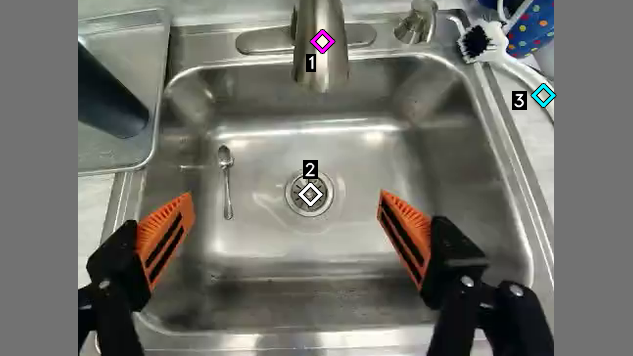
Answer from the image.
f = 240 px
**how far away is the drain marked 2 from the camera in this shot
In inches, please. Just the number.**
21.3

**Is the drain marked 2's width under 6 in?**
Yes

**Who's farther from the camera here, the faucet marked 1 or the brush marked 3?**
brush

